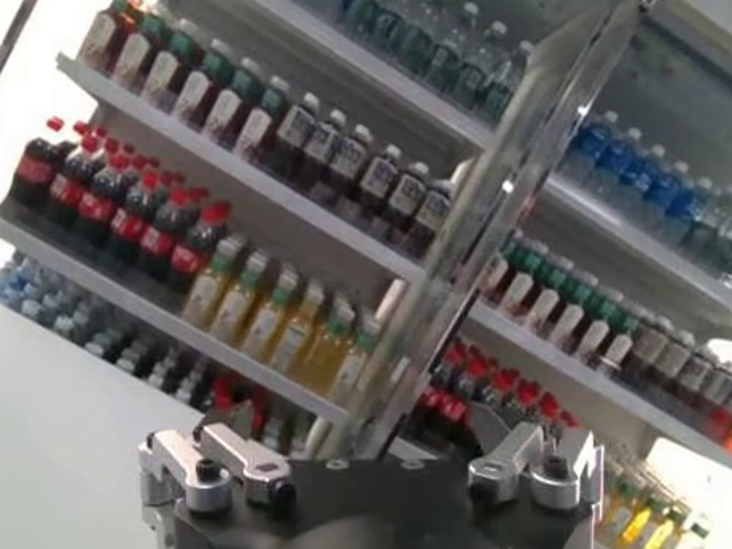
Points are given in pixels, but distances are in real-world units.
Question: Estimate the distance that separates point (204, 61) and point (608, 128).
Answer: 0.929 m

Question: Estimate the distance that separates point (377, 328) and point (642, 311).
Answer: 0.653 m

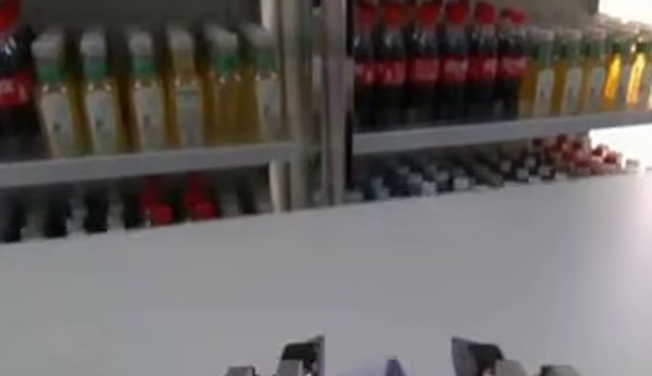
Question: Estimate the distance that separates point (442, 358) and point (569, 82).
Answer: 1.099 m

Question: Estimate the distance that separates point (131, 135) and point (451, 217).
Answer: 0.671 m

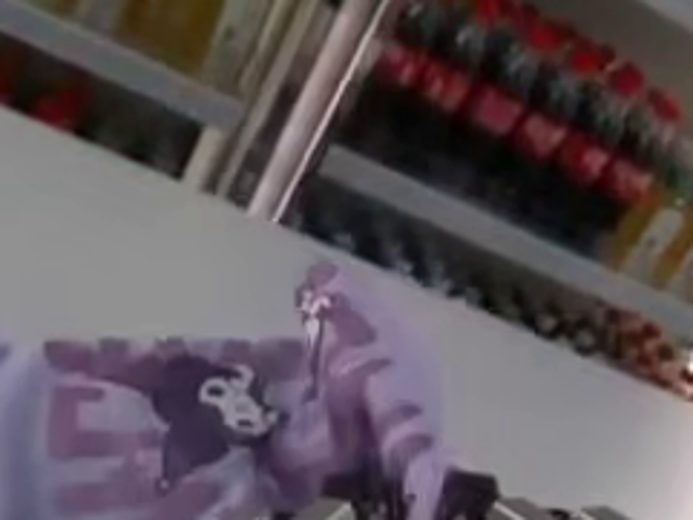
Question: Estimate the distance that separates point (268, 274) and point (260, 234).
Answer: 0.049 m

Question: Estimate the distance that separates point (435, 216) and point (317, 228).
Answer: 0.212 m

